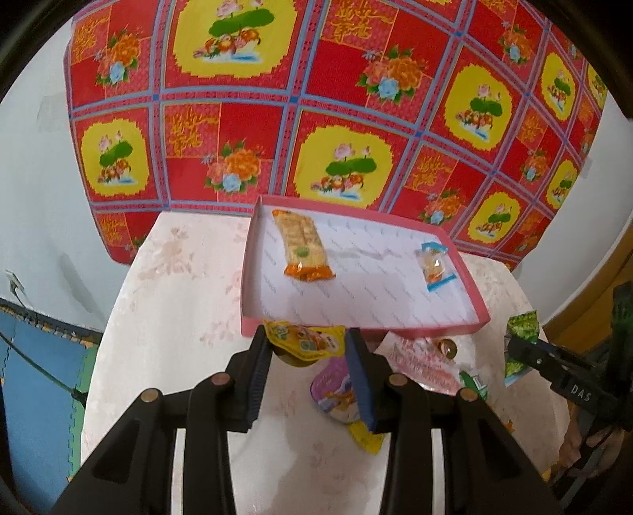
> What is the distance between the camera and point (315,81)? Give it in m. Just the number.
0.187
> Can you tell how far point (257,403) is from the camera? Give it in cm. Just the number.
7.9
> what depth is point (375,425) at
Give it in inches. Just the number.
2.6
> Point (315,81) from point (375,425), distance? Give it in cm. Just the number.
26.8
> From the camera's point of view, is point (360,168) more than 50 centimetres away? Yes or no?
no
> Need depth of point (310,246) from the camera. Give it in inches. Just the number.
9.9
